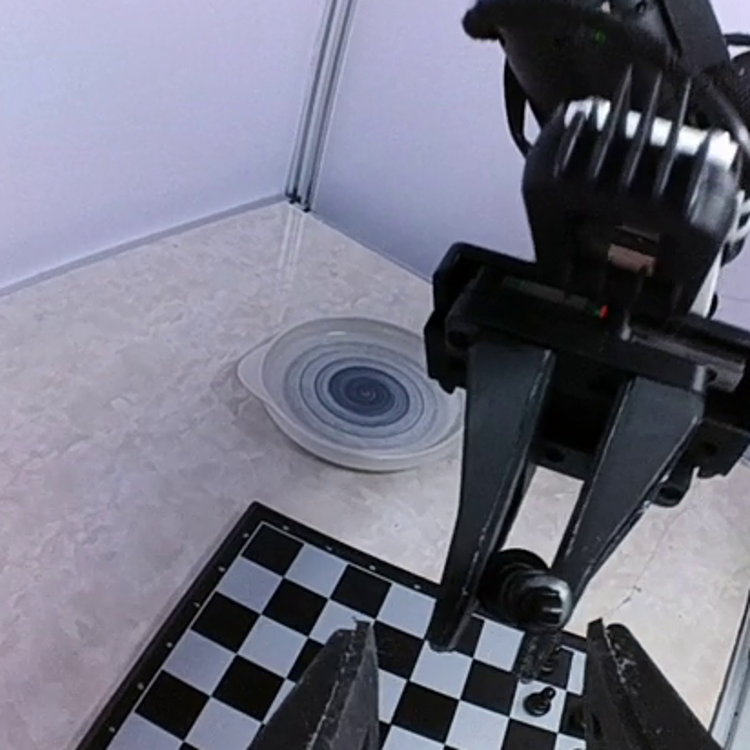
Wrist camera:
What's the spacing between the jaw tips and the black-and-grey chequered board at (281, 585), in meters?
Approx. 0.315 m.
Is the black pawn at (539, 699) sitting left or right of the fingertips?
Right.
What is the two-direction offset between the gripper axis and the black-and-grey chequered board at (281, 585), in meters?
Left: 0.118 m, down: 0.213 m.
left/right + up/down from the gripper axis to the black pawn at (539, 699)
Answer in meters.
Right: 0.041 m, down: 0.264 m.
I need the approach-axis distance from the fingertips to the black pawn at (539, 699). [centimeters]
Approx. 15.2 cm.
